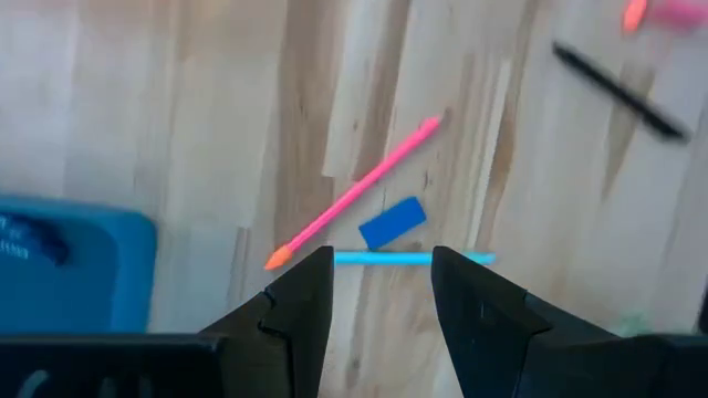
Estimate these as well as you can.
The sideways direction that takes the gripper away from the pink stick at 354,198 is right.
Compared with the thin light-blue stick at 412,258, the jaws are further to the left in the image.
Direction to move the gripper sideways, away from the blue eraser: left.
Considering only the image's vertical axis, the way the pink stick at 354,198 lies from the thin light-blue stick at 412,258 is up.
